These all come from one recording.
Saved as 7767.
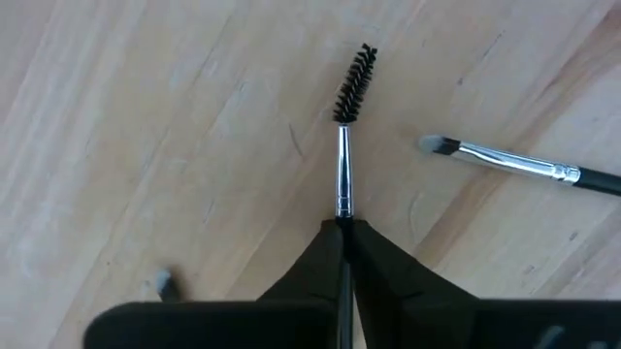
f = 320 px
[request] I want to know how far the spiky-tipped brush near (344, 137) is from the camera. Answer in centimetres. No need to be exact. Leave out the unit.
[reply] 9
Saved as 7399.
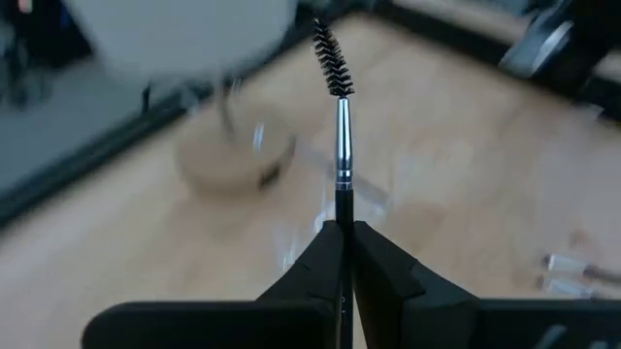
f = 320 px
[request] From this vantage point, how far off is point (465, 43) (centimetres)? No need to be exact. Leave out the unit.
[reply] 52
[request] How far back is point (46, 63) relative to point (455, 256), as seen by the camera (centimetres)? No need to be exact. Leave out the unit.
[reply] 151
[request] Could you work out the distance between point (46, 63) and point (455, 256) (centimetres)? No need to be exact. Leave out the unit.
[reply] 241
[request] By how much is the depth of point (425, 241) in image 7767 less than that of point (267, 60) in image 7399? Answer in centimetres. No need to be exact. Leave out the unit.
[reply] 41
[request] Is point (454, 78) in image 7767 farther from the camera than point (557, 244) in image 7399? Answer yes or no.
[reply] No.
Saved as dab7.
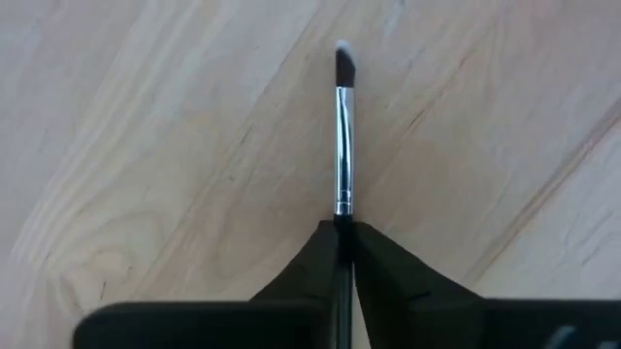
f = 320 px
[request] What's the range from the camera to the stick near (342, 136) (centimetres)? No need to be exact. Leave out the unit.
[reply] 8
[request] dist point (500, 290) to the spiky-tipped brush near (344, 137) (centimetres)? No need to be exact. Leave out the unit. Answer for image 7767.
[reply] 7
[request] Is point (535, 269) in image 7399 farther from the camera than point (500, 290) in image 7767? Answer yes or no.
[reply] Yes.
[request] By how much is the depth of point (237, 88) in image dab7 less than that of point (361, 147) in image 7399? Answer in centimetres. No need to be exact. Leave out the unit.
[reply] 33
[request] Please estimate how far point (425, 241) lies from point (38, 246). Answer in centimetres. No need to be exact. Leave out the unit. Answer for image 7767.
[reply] 12
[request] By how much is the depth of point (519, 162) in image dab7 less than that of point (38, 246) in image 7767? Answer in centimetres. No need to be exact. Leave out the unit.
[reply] 2
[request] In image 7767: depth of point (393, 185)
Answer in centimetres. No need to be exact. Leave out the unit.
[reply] 9
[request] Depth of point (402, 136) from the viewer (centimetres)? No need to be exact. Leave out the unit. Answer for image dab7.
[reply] 8
